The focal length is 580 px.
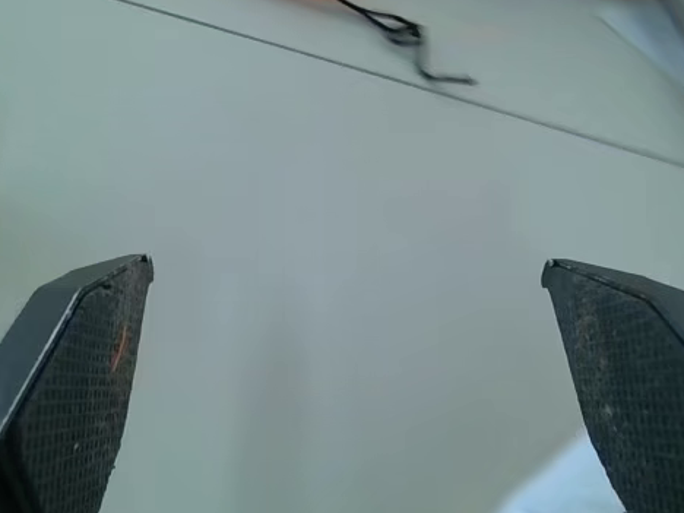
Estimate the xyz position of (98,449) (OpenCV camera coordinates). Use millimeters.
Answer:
(-32, 25, 73)

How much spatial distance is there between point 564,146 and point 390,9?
11.9 centimetres

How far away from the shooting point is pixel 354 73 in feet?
0.904

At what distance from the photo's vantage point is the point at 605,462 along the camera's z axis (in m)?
0.086

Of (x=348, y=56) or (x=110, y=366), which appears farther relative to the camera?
(x=348, y=56)

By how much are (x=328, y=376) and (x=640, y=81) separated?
0.908 feet

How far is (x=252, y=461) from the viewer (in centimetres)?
15.7

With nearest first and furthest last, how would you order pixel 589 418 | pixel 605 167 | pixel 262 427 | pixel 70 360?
pixel 70 360, pixel 589 418, pixel 262 427, pixel 605 167

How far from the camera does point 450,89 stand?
0.287 metres

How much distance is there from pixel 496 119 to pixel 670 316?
0.222 metres

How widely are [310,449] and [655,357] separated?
10.8cm

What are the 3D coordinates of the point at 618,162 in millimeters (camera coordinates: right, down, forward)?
(131, -45, 288)

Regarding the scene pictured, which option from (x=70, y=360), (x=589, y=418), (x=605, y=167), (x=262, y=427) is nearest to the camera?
(x=70, y=360)

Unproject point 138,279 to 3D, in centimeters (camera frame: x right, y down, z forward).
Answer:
(-3.4, 0.4, 9.5)

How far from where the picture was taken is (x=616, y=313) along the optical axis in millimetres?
85

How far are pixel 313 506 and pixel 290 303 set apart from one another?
0.063 m

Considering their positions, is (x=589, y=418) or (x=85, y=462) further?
(x=589, y=418)

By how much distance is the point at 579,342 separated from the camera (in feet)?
0.312

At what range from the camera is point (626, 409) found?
0.082 metres

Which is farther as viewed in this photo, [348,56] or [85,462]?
[348,56]

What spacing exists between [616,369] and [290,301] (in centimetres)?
11.9

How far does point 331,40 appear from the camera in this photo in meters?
0.286

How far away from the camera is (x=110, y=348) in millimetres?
79
